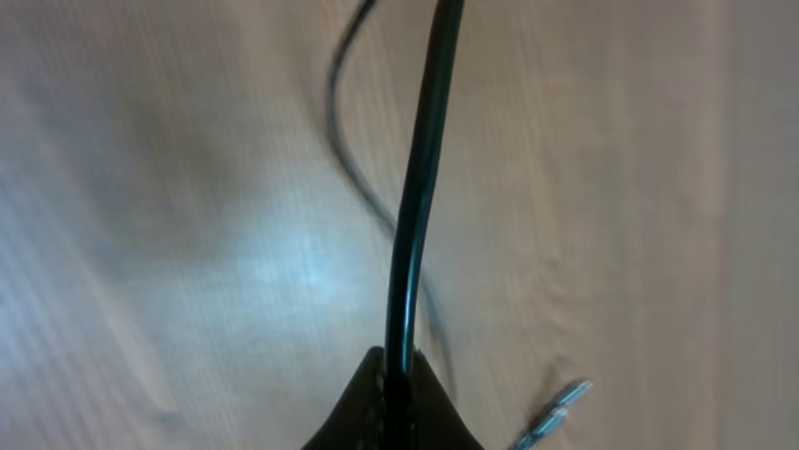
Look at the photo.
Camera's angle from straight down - 28 deg
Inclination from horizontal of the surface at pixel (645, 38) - 0 deg
